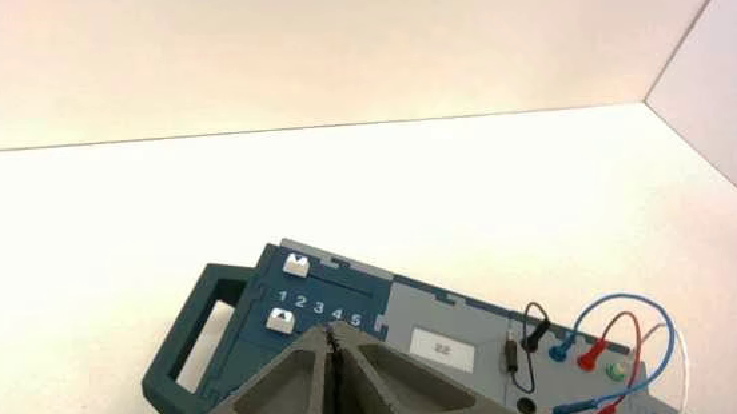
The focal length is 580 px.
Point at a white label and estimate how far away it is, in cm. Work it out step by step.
Location: (439, 349)
Edges: (411, 339), (473, 360)
Size in the image = √((473 - 411)² + (360 - 339)²) = 65 px
Actual size ≈ 5.0 cm
Distance = focal length · actual size / size in the image = 580 · 5.0 / 65 = 44.6 cm
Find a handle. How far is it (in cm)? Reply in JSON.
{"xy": [223, 279], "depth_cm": 47.4}
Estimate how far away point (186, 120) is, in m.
0.706
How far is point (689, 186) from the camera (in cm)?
77.4
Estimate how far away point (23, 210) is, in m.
0.599
